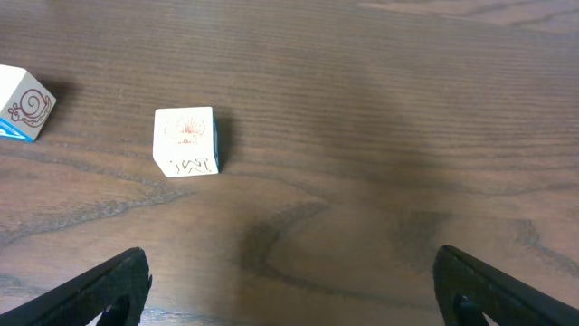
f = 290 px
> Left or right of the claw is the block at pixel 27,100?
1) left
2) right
1
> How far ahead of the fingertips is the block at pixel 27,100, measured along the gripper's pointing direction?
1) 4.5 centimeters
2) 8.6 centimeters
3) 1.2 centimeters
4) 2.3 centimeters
2
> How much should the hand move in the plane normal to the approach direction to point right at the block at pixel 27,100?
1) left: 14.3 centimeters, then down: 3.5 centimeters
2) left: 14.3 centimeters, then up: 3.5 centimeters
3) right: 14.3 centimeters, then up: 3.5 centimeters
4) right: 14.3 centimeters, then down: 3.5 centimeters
2
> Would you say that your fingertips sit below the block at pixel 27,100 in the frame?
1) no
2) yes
2
